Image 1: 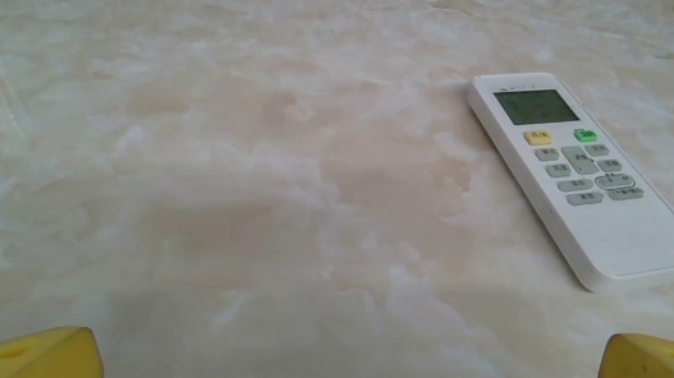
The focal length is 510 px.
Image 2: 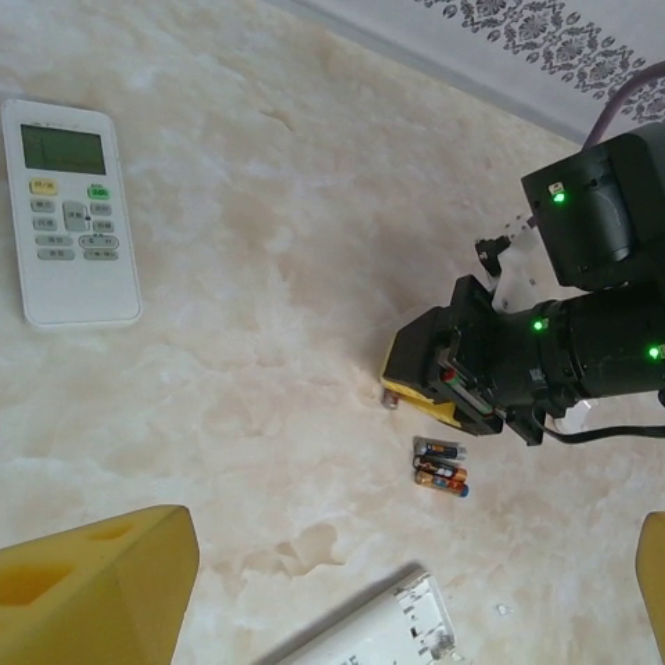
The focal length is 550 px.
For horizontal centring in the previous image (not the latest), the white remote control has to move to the left.
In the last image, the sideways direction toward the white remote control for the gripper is left.
